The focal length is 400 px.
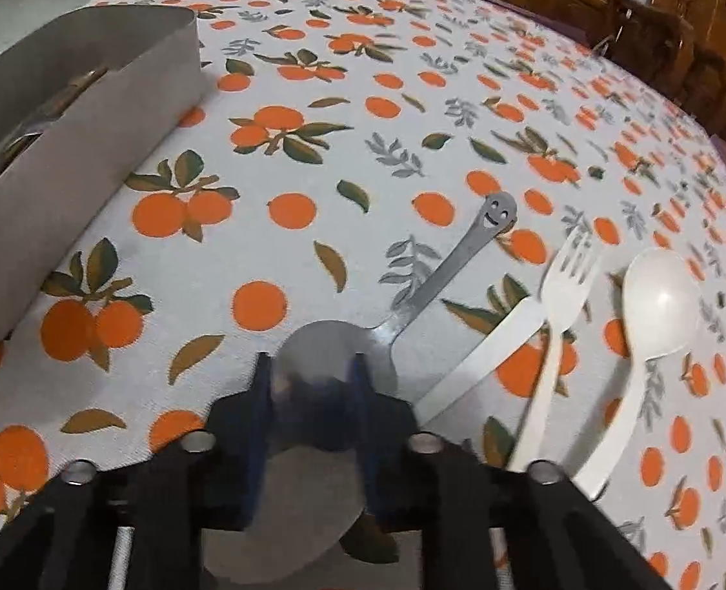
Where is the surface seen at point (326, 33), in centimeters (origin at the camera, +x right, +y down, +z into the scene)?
(-2.4, -21.3, 27.3)

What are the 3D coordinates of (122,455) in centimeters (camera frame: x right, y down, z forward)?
(-7.6, 5.5, 10.5)

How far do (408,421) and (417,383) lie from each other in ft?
0.161

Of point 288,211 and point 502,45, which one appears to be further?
point 502,45

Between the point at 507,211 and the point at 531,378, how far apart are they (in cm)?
8.8

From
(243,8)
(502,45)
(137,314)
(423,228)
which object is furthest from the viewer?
(502,45)

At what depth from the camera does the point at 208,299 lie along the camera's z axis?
14.0 cm

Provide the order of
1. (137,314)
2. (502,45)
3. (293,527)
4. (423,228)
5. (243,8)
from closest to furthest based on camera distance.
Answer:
(293,527) → (137,314) → (423,228) → (243,8) → (502,45)

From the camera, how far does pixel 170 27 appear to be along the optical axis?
0.565 ft

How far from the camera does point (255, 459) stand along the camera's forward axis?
0.077 metres

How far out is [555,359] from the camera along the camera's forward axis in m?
0.149

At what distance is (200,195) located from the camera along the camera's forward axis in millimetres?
164

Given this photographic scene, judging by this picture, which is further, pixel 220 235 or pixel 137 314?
pixel 220 235

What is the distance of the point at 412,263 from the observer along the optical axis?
16.6cm

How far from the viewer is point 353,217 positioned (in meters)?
0.173

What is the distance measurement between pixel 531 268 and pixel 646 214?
5.67 inches

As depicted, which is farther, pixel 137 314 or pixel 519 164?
pixel 519 164

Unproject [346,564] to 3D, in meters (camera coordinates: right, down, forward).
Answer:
(-0.002, 0.085, 0.104)

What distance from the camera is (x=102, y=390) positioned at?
4.48 inches

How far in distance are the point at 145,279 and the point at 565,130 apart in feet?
0.979

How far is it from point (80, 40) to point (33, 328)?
0.680 feet

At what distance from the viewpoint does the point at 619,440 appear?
0.119 meters

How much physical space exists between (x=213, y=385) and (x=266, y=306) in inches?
1.40
